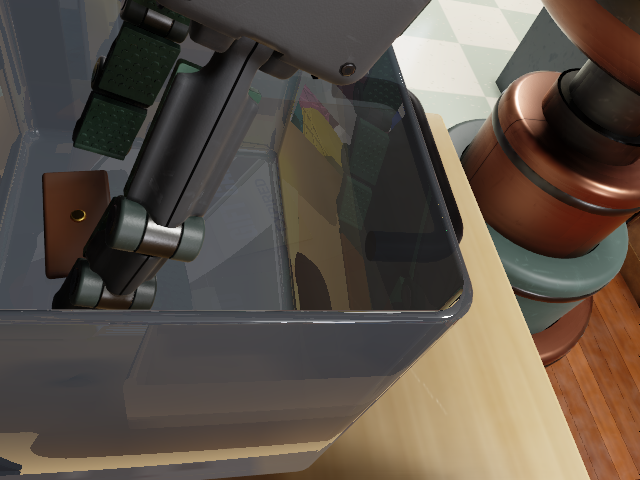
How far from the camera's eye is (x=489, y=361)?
0.955 feet

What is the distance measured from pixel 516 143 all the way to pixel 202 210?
0.499m

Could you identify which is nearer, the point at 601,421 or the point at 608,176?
the point at 608,176

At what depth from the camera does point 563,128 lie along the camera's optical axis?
0.572 m

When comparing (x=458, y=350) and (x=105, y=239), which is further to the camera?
(x=458, y=350)

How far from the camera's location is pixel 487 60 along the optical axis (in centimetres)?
204.5

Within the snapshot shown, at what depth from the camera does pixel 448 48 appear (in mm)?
2022

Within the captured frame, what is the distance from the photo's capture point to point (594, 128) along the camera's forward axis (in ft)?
1.811

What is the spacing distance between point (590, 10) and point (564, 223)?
260 millimetres

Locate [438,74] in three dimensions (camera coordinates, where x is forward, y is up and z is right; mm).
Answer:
(1901, 596, 427)

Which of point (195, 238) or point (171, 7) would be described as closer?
point (171, 7)

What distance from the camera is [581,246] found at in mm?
632

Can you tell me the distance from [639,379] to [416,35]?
139.4 centimetres

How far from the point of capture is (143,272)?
0.555 feet

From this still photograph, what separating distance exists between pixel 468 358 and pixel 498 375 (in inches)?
0.72

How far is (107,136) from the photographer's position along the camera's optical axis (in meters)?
0.251

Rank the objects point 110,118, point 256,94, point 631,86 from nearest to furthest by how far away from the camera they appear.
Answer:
point 256,94 < point 110,118 < point 631,86

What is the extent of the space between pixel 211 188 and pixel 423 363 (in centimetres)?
17.1

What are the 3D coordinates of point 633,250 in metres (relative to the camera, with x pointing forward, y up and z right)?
(1.502, -0.030, 0.892)

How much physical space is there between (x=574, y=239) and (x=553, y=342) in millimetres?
189

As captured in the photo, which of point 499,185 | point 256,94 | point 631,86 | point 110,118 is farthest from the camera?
point 499,185

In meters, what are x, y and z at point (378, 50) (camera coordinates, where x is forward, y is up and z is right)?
(0.128, 0.046, 0.014)

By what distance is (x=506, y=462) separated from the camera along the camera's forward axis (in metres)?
0.260
